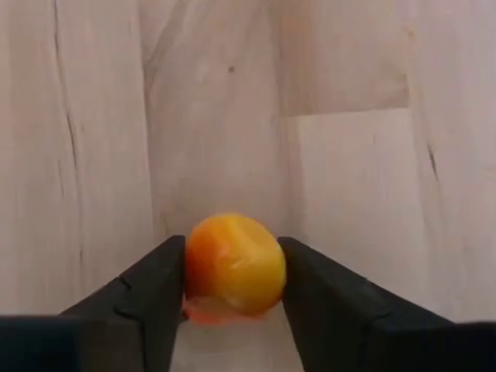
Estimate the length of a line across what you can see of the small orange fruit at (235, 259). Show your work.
Actual size: about 2.9 cm
Endpoints: (235, 214), (235, 319)
Size in the image = 319 - 214 = 105 px
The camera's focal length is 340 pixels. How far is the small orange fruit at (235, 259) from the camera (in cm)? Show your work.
Depth = focal length * actual size / size in the image = 340 * 2.9 / 105 = 9.4 cm
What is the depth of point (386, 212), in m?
0.113
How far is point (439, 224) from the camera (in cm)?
11.3
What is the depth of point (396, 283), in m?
0.111
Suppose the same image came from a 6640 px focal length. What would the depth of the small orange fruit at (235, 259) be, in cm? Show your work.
Depth = focal length * actual size / size in the image = 6640 * 2.9 / 105 = 183.4 cm
